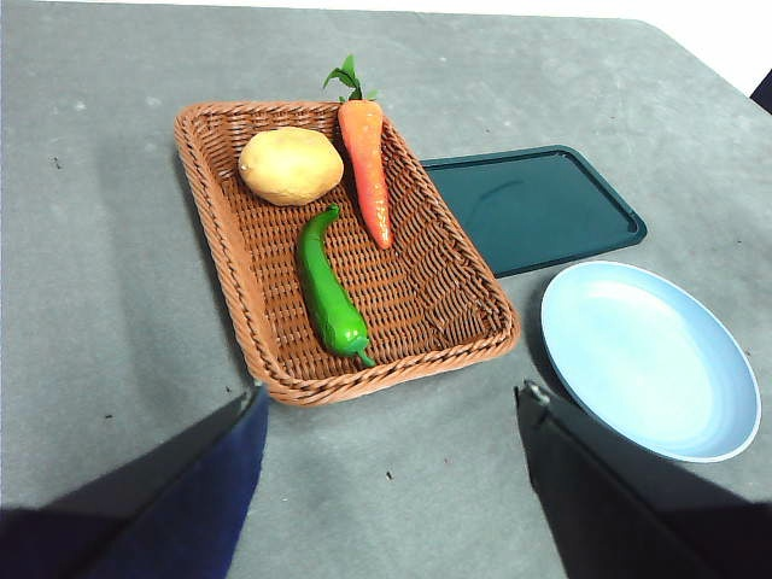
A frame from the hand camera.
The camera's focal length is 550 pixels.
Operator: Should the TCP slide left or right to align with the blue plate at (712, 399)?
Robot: right
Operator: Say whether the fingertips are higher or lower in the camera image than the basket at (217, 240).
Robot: lower
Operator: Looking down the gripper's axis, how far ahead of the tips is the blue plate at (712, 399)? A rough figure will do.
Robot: ~29 centimetres
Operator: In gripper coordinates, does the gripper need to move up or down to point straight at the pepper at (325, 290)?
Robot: down
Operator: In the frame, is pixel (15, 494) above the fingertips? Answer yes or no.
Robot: no
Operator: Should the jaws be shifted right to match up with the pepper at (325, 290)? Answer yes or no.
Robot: no
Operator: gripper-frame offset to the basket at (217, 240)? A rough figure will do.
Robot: 12 centimetres left, then 3 centimetres down, then 25 centimetres forward
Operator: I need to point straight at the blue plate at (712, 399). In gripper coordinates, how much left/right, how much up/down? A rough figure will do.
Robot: 27 centimetres right, then 18 centimetres down
